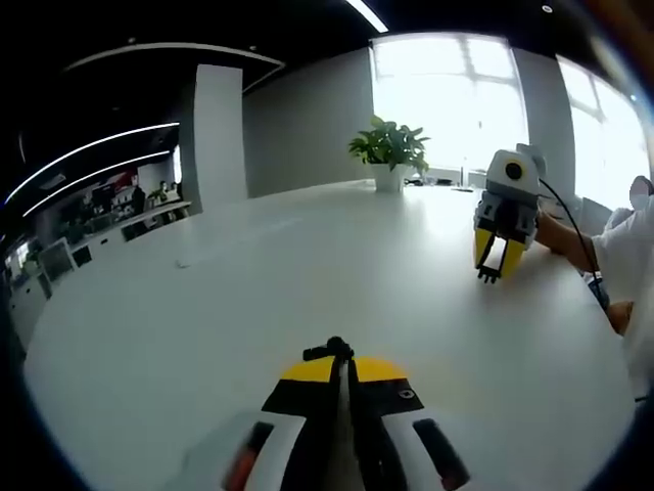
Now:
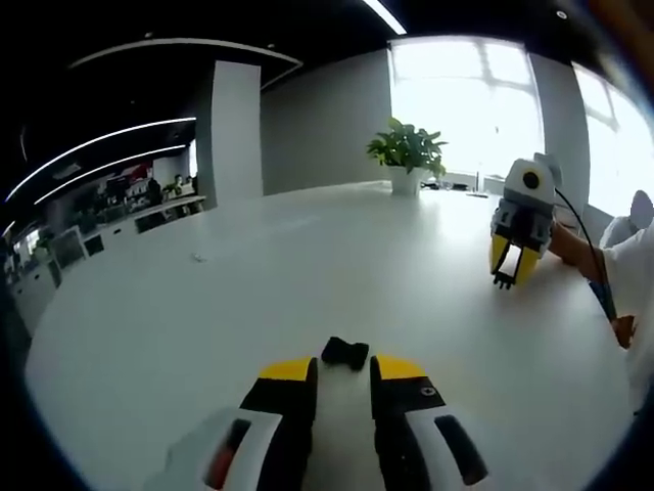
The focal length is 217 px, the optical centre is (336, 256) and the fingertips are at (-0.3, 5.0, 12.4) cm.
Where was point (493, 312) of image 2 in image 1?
[479, 306]
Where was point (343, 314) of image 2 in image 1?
[329, 314]
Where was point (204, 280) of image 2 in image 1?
[190, 286]
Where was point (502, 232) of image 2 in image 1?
[485, 226]
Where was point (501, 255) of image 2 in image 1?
[485, 248]
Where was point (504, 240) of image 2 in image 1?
[488, 234]
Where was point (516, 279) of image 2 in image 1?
[501, 272]
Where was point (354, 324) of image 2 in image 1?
[343, 324]
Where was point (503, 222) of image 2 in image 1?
[486, 215]
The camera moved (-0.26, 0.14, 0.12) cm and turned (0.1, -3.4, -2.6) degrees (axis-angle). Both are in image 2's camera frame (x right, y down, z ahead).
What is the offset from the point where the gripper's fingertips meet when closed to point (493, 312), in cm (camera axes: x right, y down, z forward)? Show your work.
Match in image 1: (479, 306)
Lens distortion: too large to triangulate
Depth ≈ 15.5 cm
Right of the camera ≈ 14.3 cm
Down from the camera ≈ 5.1 cm
Offset = (right, down, depth) − fingertips = (14.3, 5.1, 15.5) − (-0.3, 5.0, 12.4) = (14.6, 0.1, 3.1) cm
Would the fingertips close on that exact spot? no
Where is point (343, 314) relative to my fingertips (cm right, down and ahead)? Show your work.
Match in image 1: (329, 314)
Lens distortion: small
Without the rotation = (329, 314) rotated by (-0.1, 3.4, 2.6) degrees = (339, 314)
Disparity in x = 339 − 343 = -4 px, too small to triangulate
Depth ≈ 17.6 cm
Right of the camera = (x − centre x) × depth / focal length = (343 − 336) × 17.6 / 217 = 0.6 cm
Down from the camera = (y − centre y) × depth / focal length = (314 − 256) × 17.6 / 217 = 4.7 cm
Offset = (right, down, depth) − fingertips = (0.6, 4.7, 17.6) − (-0.3, 5.0, 12.4) = (0.9, -0.3, 5.2) cm
Would the fingertips close on that exact spot? no
